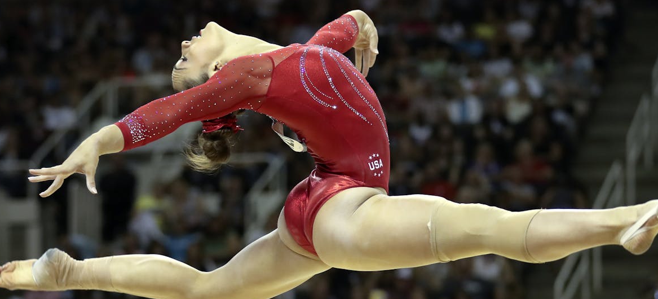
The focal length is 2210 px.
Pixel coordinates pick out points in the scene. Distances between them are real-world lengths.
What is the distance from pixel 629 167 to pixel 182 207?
4515 mm

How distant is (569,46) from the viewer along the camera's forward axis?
22913 millimetres

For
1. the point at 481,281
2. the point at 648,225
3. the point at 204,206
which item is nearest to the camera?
the point at 648,225

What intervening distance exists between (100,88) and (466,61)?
4.28 m

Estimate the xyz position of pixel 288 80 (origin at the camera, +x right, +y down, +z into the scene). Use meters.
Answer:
(-0.14, -0.23, 7.55)

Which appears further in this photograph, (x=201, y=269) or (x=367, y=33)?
(x=201, y=269)

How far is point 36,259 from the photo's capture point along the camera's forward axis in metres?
8.27

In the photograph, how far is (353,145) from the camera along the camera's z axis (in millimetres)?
7691

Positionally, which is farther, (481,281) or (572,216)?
(481,281)

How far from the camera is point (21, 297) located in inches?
873

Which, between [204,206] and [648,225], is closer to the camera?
[648,225]

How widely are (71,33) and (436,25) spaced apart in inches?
228

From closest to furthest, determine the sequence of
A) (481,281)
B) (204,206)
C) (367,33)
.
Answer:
(367,33) < (481,281) < (204,206)

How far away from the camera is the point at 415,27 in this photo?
25.4 meters

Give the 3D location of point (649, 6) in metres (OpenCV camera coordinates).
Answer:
(3.81, -1.70, 26.20)

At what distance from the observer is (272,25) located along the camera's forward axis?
26647mm

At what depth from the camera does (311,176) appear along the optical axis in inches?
314

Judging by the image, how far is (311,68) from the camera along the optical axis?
763cm

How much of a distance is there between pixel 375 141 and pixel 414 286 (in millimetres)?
11066

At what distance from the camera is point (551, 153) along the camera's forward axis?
20.3m

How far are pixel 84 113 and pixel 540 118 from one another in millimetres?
5996

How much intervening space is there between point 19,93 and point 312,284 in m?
7.62

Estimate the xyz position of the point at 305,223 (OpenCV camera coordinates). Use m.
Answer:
(-0.08, 0.26, 7.70)
